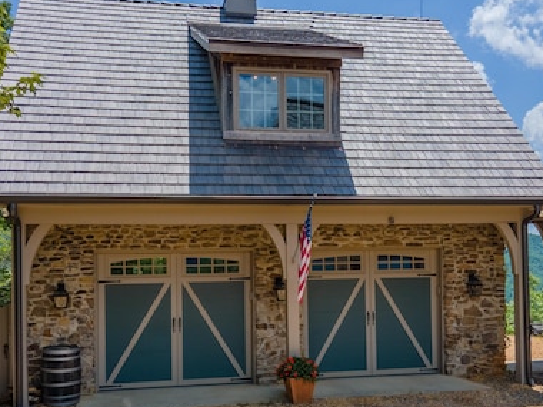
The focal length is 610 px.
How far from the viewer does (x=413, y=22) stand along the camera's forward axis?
538 inches

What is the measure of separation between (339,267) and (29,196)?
16.3ft

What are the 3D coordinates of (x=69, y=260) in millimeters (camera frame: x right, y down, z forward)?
(-2987, 850, 9082)

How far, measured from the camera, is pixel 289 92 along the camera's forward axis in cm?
1016

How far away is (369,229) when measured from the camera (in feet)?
33.2

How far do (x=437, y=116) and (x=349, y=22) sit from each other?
3.35 m

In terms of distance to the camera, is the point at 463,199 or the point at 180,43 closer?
the point at 463,199

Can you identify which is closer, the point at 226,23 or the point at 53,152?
the point at 53,152

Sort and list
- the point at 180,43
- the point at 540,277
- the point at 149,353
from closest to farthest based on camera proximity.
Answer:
the point at 149,353 → the point at 180,43 → the point at 540,277

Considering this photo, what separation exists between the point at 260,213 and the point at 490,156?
4.09 metres

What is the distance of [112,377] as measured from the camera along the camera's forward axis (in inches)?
369

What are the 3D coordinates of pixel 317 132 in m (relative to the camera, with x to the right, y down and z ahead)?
(0.76, -1.15, 10.08)

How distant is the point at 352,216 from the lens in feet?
30.8

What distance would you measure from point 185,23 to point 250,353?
21.2ft

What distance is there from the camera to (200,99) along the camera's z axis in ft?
34.0

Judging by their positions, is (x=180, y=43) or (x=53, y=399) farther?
(x=180, y=43)

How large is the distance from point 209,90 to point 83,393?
17.3 feet

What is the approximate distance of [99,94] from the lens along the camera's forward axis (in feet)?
32.8

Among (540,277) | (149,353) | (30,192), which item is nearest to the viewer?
(30,192)

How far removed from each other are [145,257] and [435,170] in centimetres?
476

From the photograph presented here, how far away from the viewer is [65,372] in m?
8.38

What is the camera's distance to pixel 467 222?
383 inches

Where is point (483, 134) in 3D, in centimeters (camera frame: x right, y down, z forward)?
(367, -118, 1070)
